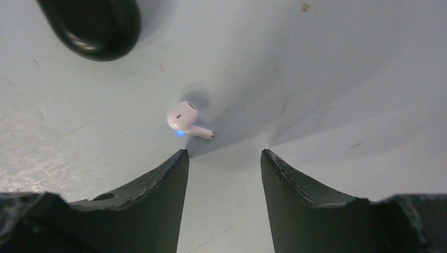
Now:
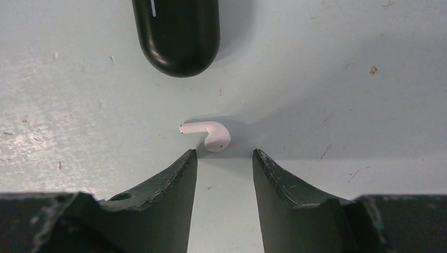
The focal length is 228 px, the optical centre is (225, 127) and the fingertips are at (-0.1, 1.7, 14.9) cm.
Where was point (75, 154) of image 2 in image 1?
[32, 177]
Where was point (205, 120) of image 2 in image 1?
[157, 103]
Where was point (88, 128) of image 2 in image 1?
[37, 144]
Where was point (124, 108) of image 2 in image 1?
[68, 112]
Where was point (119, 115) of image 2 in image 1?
[65, 121]
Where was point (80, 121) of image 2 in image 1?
[26, 139]
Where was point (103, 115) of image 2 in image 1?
[49, 126]
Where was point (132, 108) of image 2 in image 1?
[77, 109]
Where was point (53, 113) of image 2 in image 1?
out of view
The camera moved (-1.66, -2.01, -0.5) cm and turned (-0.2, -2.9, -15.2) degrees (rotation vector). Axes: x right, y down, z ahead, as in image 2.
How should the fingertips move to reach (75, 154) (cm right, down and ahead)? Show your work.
In image 1: (32, 177)
Lens distortion: small
Corrected for the turn = (32, 177) rotated by (0.2, 2.9, 15.2) degrees = (45, 125)
Shift in x = 45 - 75 = -30 px
Pixels from centre = 45 - 225 = -180 px
Depth = (focal length * move right - pixels from centre * move ahead) / shift = (228 * (-1.66) - (-180) * (-0.5)) / (-30) = (-378.48 - 90) / (-30) = -468.48 / (-30) = 15.6 cm
Right of the camera = (x - centre x) * depth / focal length = (75 - 225) * 15.6 / 228 = -10.3 cm
Down from the camera = (y - centre y) * depth / focal length = (154 - 127) * 15.6 / 228 = 1.8 cm
Offset = (right, down, depth) - fingertips = (-10.3, 1.8, 15.6) - (-0.1, 1.7, 14.9) = (-10.2, 0.1, 0.7) cm
Is that point where the fingertips would close? no
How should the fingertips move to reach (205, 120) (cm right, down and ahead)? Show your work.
In image 1: (157, 103)
Lens distortion: small
Corrected for the turn = (157, 103) rotated by (0.2, 2.9, 15.2) degrees = (178, 87)
Shift in y = 87 - 120 = -33 px
Pixels from centre = 87 - 127 = -40 px
Depth = (focal length * move down - pixels from centre * move ahead) / shift = (228 * (-2.01) - (-40) * (-0.5)) / (-33) = (-458.28 - 20) / (-33) = -478.28 / (-33) = 14.5 cm
Right of the camera = (x - centre x) * depth / focal length = (205 - 225) * 14.5 / 228 = -1.3 cm
Down from the camera = (y - centre y) * depth / focal length = (120 - 127) * 14.5 / 228 = -0.4 cm
Offset = (right, down, depth) - fingertips = (-1.3, -0.4, 14.5) - (-0.1, 1.7, 14.9) = (-1.2, -2.1, -0.4) cm
Is that point where the fingertips would close? maybe
